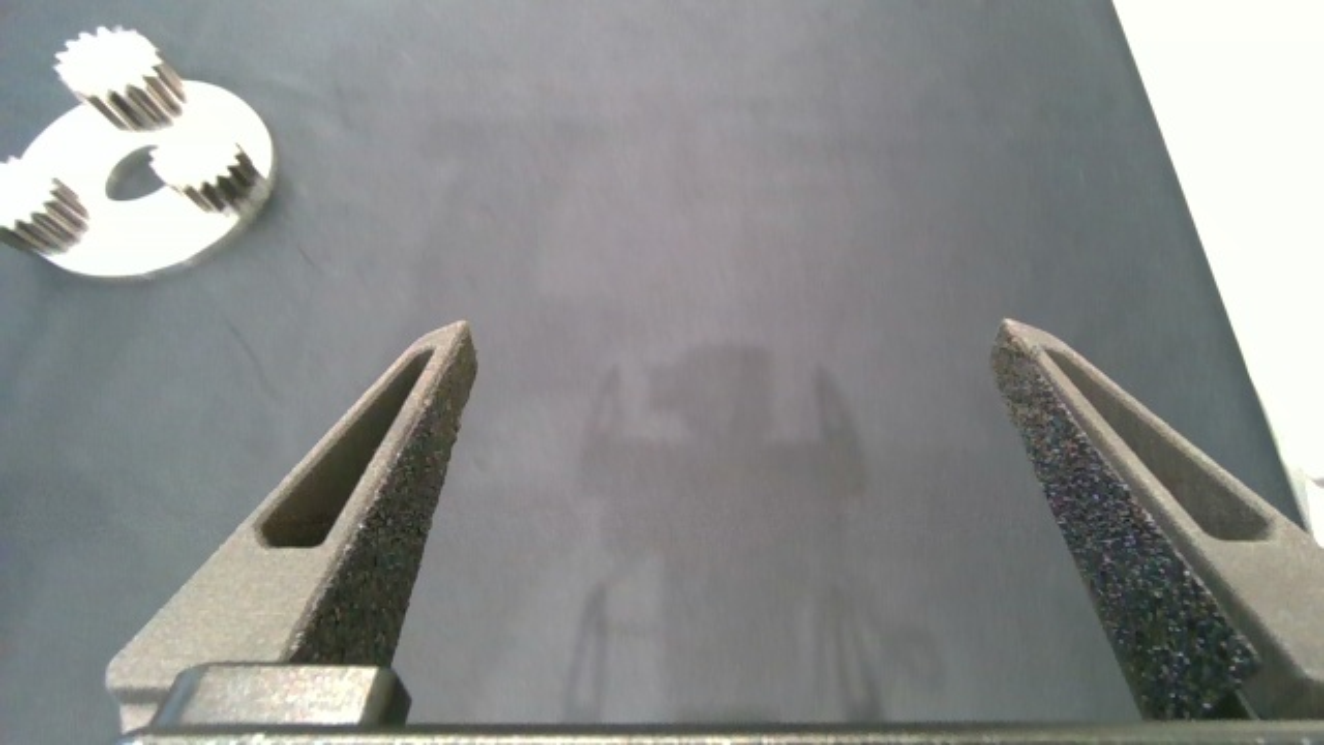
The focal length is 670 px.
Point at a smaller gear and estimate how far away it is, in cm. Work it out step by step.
Position in the image: (112, 69)
Endpoints: (96, 106), (154, 47)
Size in the image = √((154 − 96)² + (106 − 47)²) = 83 px
Real size ≈ 4.7 cm
Distance = focal length × real size ÷ size in the image = 670 × 4.7 ÷ 83 = 37.9 cm
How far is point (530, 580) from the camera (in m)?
0.299
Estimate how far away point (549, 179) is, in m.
0.391
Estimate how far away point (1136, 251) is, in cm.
36.6
